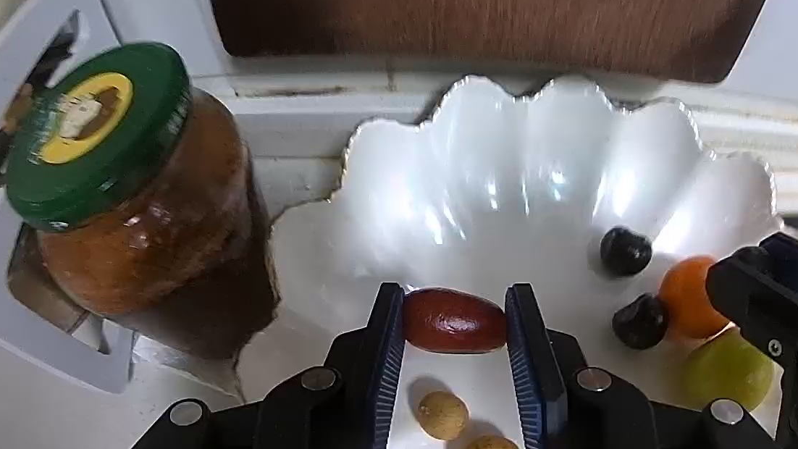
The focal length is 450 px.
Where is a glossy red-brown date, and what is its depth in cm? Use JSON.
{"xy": [442, 319], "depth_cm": 11.2}
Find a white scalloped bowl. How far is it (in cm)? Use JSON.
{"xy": [505, 189], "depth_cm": 24.8}
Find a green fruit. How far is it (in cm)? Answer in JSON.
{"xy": [727, 366], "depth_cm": 16.4}
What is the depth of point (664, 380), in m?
0.20
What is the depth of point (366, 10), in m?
0.18
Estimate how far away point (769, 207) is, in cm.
20.6
